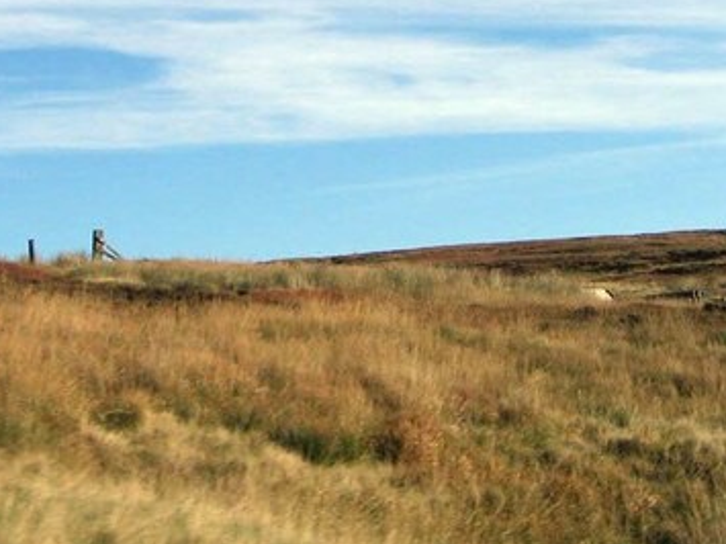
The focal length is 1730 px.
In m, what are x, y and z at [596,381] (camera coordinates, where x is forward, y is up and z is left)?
(25.03, -1.56, -3.33)

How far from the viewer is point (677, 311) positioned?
35667 millimetres

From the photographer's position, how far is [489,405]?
22.4 meters

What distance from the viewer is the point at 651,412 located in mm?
23319

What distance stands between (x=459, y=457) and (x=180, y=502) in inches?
275

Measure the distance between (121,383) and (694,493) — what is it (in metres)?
6.98

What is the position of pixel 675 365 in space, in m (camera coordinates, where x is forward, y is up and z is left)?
(27.22, -1.44, -4.86)

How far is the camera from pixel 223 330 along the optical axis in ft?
86.6

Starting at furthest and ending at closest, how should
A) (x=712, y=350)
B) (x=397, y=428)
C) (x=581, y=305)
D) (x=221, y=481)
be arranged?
(x=581, y=305) > (x=712, y=350) > (x=397, y=428) > (x=221, y=481)

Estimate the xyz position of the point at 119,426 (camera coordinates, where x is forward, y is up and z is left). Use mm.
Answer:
(19000, -1683, 2660)

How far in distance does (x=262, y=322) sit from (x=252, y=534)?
16.9 metres

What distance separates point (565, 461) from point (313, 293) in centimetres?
1520

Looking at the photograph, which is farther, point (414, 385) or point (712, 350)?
point (712, 350)

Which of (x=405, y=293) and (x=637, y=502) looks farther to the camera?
(x=405, y=293)

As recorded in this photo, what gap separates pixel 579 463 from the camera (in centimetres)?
1974

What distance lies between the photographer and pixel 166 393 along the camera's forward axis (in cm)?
2070

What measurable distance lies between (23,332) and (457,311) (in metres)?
11.9

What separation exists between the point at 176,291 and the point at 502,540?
20.3 m

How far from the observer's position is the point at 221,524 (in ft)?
37.8

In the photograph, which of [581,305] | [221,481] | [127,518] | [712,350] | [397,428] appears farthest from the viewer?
[581,305]

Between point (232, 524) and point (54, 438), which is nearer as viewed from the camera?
point (232, 524)

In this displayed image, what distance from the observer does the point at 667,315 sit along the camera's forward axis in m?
34.5

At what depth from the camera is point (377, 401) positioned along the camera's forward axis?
856 inches
